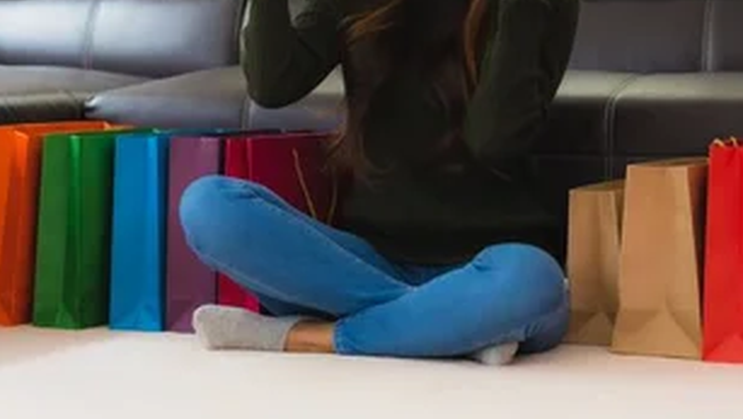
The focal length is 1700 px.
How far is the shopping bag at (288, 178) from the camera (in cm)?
277.7
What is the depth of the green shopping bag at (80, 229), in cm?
279.7
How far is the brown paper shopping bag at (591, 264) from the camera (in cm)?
258.8
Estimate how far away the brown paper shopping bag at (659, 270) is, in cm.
249.0
